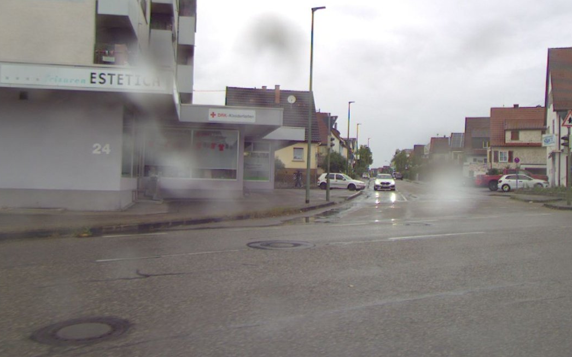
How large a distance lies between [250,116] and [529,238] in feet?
47.0

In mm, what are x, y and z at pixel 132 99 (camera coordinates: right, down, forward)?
(-5599, -2777, 19417)

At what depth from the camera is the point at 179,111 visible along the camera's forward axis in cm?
2266

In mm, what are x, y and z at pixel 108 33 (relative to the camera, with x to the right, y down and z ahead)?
(-6509, -5138, 19459)

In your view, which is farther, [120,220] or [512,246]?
[120,220]

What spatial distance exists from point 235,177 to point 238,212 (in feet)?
27.2

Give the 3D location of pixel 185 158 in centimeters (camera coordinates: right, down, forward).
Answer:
(-457, -91, 2426)

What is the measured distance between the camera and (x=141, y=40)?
22.2 meters

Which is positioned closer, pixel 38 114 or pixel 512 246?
pixel 512 246

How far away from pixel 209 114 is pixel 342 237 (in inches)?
535

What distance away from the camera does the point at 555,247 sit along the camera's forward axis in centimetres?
1006

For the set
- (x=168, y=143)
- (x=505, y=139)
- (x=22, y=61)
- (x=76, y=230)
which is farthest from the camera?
(x=505, y=139)

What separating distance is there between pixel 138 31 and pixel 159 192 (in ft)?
22.6

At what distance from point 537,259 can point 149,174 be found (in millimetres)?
18177

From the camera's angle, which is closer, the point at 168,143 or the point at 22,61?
the point at 22,61

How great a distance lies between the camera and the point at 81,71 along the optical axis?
49.2 ft

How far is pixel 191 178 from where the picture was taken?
2422 cm

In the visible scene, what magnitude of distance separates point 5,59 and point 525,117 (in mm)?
66667

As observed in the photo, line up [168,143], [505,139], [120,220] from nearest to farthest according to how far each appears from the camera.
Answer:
[120,220] < [168,143] < [505,139]

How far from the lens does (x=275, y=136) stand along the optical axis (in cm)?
3534

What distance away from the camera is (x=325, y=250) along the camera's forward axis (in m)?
9.00

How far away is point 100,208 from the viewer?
15.8 m

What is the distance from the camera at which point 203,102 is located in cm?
2278
